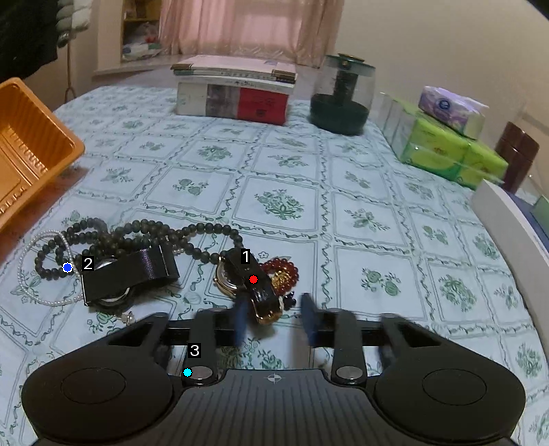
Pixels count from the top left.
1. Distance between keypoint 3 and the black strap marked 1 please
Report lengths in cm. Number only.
10.1
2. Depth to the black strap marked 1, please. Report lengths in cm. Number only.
15.6
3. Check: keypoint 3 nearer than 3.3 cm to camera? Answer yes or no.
No.
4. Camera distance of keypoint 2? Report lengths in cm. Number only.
16.2
